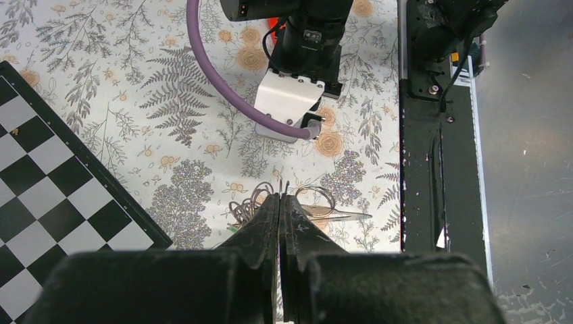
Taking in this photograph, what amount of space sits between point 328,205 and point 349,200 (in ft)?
0.101

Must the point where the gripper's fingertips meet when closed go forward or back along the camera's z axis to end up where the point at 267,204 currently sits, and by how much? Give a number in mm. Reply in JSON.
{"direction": "back", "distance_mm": 28}

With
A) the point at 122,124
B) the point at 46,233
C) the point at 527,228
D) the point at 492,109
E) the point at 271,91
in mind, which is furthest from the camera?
the point at 492,109

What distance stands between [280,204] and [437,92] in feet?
1.417

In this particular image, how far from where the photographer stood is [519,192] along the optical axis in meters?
0.435

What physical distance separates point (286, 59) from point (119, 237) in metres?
0.270

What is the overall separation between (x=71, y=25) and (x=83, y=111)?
138 mm

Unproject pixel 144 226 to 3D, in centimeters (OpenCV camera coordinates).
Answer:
(-16.5, 7.1, 33.2)

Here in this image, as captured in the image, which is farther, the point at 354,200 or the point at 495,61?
the point at 495,61

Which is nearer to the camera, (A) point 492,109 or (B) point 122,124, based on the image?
(B) point 122,124

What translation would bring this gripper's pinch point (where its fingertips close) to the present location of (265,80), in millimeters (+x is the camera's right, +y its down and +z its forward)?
(-19, -99, 126)

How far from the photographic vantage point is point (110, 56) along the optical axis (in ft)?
1.332

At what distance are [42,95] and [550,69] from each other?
80.6 cm

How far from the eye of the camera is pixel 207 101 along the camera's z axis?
408 mm

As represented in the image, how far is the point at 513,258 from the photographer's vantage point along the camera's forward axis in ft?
1.327

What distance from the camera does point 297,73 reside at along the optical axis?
0.961ft

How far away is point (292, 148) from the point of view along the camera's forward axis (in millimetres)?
406

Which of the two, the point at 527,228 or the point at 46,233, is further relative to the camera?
the point at 527,228

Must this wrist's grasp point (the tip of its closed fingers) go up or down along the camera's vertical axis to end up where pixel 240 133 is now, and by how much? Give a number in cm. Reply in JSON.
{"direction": "up", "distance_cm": 6.2}

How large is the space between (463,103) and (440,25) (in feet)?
0.425

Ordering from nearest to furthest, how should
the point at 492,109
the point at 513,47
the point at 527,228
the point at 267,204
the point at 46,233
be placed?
the point at 267,204 < the point at 46,233 < the point at 527,228 < the point at 492,109 < the point at 513,47

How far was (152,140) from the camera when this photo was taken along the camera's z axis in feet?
1.252

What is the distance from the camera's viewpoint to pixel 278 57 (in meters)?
0.299

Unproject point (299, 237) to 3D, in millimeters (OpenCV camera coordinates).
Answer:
(4, 22, 87)

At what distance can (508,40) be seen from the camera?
1.701 feet

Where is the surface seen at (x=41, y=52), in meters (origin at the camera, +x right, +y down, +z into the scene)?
(-0.337, -0.155, 0.394)

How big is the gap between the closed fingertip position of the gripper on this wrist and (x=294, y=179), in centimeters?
24.5
